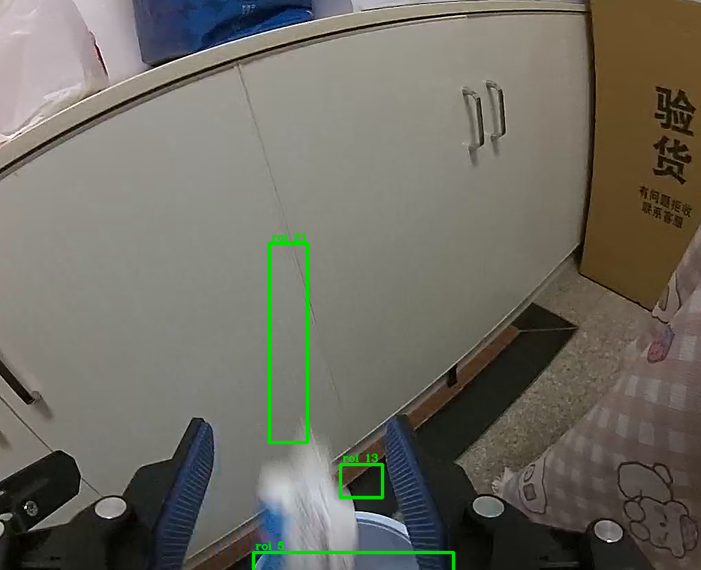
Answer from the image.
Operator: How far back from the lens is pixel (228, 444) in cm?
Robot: ~56.8 cm
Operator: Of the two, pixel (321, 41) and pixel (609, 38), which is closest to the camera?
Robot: pixel (321, 41)
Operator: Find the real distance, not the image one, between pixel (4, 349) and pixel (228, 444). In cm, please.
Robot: ~34.9 cm
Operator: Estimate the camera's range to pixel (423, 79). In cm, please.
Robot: ~53.3 cm
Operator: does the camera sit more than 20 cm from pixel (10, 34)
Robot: yes
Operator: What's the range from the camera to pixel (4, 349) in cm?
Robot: ~31.5 cm
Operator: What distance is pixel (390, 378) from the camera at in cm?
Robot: ~76.1 cm
